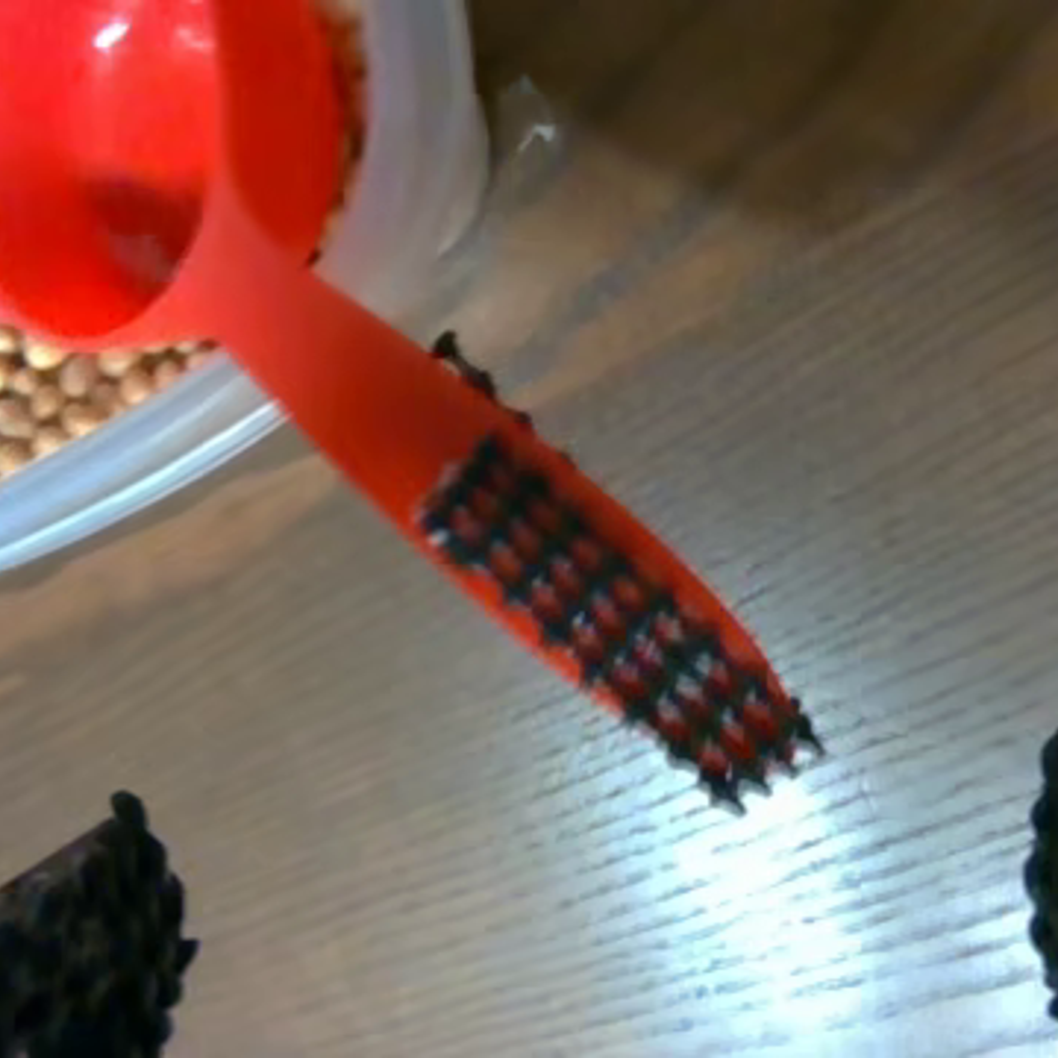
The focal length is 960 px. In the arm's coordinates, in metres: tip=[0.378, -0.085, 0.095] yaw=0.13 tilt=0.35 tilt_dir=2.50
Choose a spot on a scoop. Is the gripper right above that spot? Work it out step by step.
Scoop: at (139, 133)
Going straight down, the gripper lands at: (702, 604)
Offset right in the picture ≈ -0.081 m
Offset up in the picture ≈ 0.083 m
Picture right, in the arm's axes = (cos(yaw), sin(yaw)) = (cos(0.13), sin(0.13)) = (0.992, 0.130)
Picture up, in the arm's axes = (-sin(yaw), cos(yaw)) = (-0.130, 0.992)
Move = offset right × picture right + offset up × picture up = -0.081 × (0.992, 0.130) + 0.083 × (-0.130, 0.992) = (-0.091, 0.072) m
Goal = tip + move = (0.378, -0.085) + (-0.091, 0.072) = (0.287, -0.013) m
Distance to move = √((-0.091)² + 0.072²) = 0.116 m
Lined up (within 0.02 m)? 0.116 ≥ 0.02, so no
